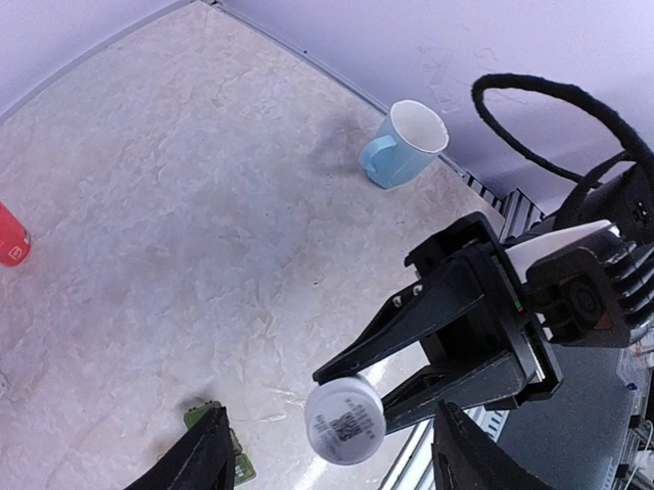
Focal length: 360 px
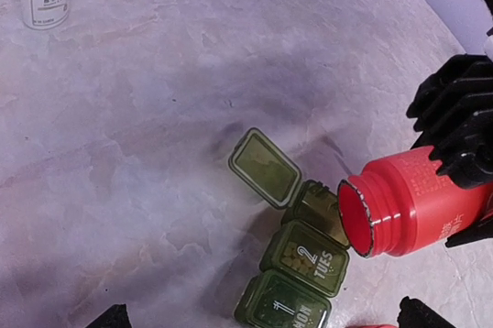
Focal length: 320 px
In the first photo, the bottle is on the left.
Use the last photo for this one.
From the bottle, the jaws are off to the left as seen in the photo.
